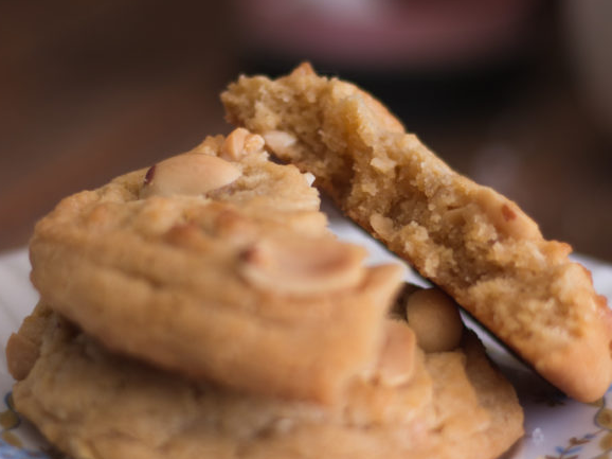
How much distance separates the camera from the broken cookie half at column 439, row 224 (mm)?

Approx. 302 millimeters.

How much distance separates the camera from the cookie at column 272, row 438 (mm)?

Approx. 272 millimeters.

How much distance separates the camera from the point at column 218, row 221 (mm)?

Approx. 275 millimeters.

